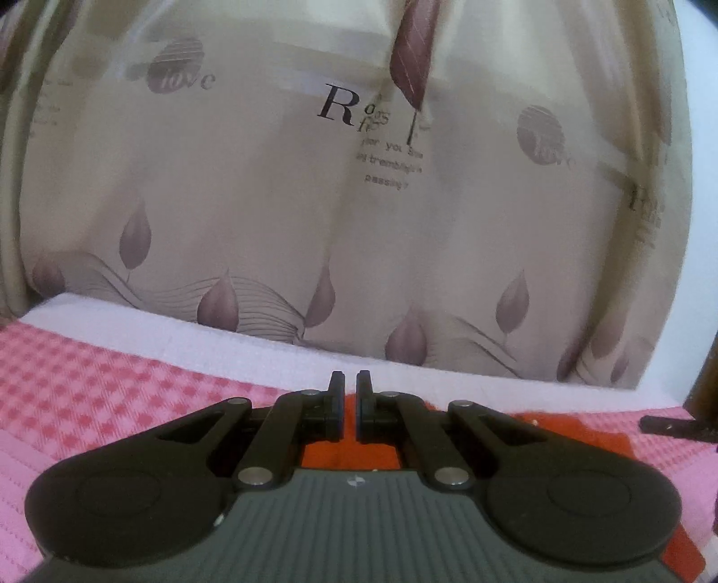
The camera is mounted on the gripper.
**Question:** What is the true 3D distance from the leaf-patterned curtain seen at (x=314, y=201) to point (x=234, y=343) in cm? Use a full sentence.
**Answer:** A straight line from the leaf-patterned curtain seen at (x=314, y=201) to point (x=234, y=343) would be 18.9 centimeters long.

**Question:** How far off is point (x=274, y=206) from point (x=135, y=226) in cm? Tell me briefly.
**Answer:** The distance from point (x=135, y=226) to point (x=274, y=206) is 19.0 centimeters.

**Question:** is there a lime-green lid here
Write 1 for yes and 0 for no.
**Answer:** 0

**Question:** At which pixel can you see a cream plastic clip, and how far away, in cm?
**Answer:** I can't tell, because I don't see any cream plastic clip.

